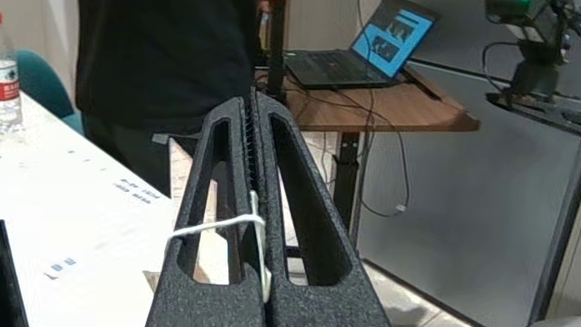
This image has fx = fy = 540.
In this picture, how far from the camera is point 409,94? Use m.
I'd say 1.27 m.

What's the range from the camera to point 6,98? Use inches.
I'd say 34 in.

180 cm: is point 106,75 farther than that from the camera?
no

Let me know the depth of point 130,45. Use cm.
83 cm from the camera.

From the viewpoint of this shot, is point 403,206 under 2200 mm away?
yes

